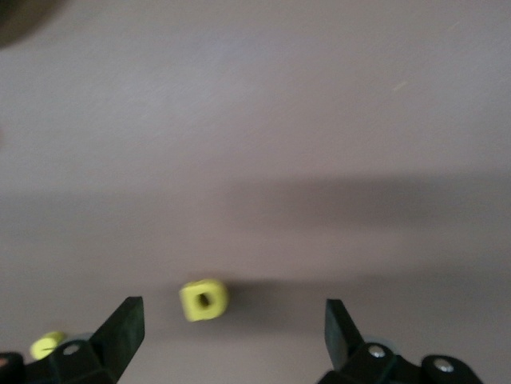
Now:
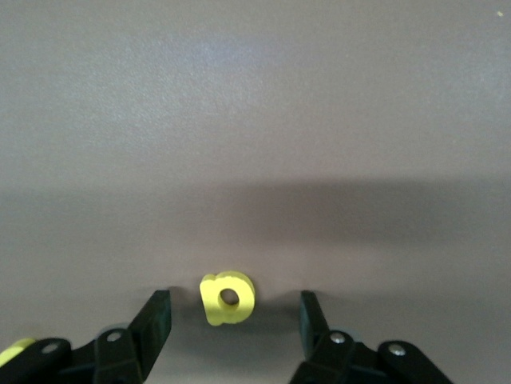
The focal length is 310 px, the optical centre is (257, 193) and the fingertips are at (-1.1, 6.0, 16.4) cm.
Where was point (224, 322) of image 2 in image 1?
[202, 318]
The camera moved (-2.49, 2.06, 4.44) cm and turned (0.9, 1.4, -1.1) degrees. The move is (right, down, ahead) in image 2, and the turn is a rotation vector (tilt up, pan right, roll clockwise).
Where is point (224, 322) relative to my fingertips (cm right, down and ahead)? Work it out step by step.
In image 1: (202, 318)
Lens distortion: small
With the camera's turn undone = (202, 318) rotated by (-0.9, -1.4, 1.1) degrees = (191, 323)
Disparity in x = 191 − 224 = -33 px
Pixels from centre = 191 − 257 = -66 px
Depth = (focal length × move right − pixels from centre × move ahead) ÷ disparity = (310 × (-2.49) − (-66) × 4.44) ÷ (-33) = (-771.9 − (-293.04)) ÷ (-33) = -478.86 ÷ (-33) = 14.5 cm
Right of the camera = (x − centre x) × depth ÷ focal length = (224 − 257) × 14.5 ÷ 310 = -1.5 cm
Down from the camera = (y − centre y) × depth ÷ focal length = (322 − 193) × 14.5 ÷ 310 = 6.0 cm
From the fingertips = (right, down, depth) − fingertips = (-1.5, 6.0, 14.5) − (-1.1, 6.0, 16.4) = (-0.4, 0.0, -1.9) cm
If I closed now, would that point be between the fingertips? yes
